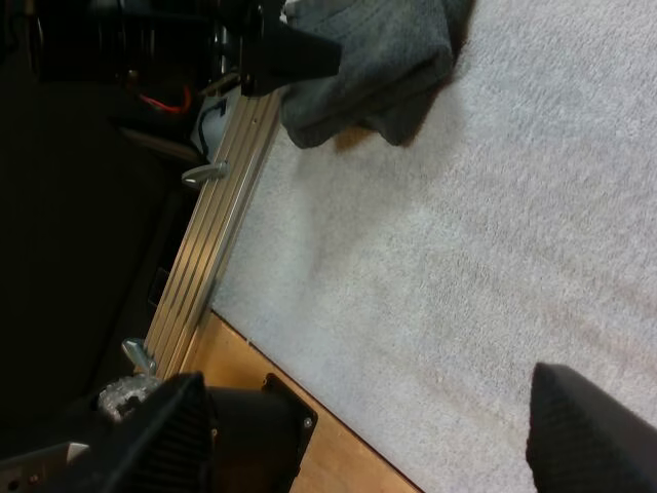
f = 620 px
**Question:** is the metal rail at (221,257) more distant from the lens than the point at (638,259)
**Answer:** Yep

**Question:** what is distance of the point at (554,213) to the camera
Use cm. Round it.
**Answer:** Approximately 40 cm

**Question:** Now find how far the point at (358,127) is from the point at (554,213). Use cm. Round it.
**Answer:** Approximately 21 cm

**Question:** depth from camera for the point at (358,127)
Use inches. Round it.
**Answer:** Approximately 21 in

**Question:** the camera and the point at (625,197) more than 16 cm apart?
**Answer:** Yep

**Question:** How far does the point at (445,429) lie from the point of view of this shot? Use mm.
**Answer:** Approximately 427 mm

